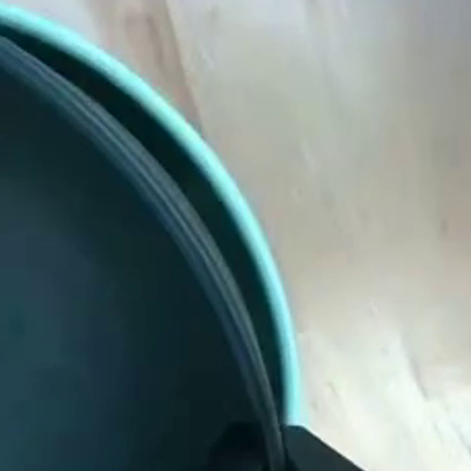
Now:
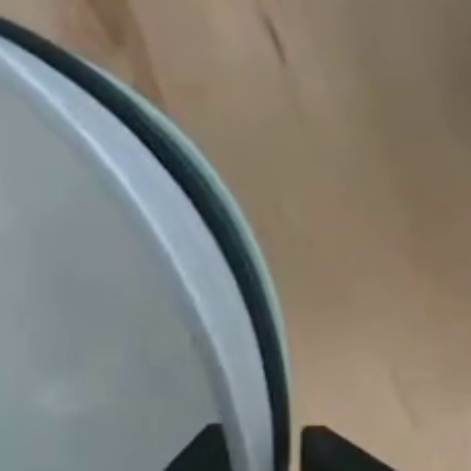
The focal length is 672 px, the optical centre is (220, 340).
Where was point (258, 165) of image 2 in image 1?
[272, 105]
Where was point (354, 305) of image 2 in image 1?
[369, 264]
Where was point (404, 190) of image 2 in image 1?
[432, 140]
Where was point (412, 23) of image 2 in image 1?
out of view
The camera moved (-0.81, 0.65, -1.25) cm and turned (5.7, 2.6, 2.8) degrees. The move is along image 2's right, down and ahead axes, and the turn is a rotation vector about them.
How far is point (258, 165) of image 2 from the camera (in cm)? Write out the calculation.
In image 1: (272, 105)
Lens distortion: small
Without the rotation = (272, 105) rotated by (-5.7, -2.6, -2.8) degrees = (231, 177)
Parallax in x = 231 − 258 = -27 px
Pixels from centre = 231 − 220 = 11 px
Depth = (focal length × move right − pixels from centre × move ahead) ÷ parallax = (672 × (-0.81) − 11 × (-1.25)) ÷ (-27) = (-544.32 − (-13.75)) ÷ (-27) = -530.57 ÷ (-27) = 19.7 cm
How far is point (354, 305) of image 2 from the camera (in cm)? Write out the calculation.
In image 1: (369, 264)
Lens distortion: small
Without the rotation = (369, 264) rotated by (-5.7, -2.6, -2.8) degrees = (334, 325)
Parallax in x = 334 − 354 = -20 px
Pixels from centre = 334 − 220 = 114 px
Depth = (focal length × move right − pixels from centre × move ahead) ÷ parallax = (672 × (-0.81) − 114 × (-1.25)) ÷ (-20) = (-544.32 − (-142.5)) ÷ (-20) = -401.82 ÷ (-20) = 20.1 cm
